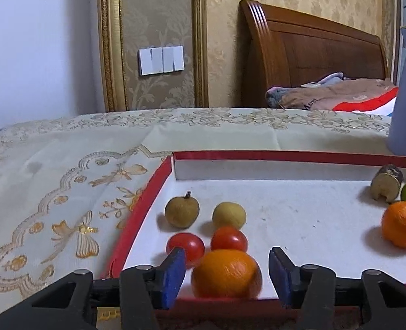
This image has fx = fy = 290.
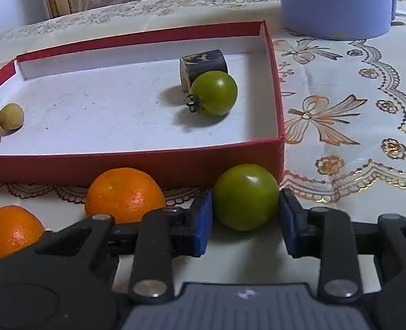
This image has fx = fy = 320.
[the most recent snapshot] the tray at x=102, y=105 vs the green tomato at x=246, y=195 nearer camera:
green tomato
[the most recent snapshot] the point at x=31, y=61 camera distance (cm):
35.4
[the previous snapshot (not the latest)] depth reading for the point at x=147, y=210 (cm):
23.8
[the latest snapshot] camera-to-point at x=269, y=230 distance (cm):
16.0
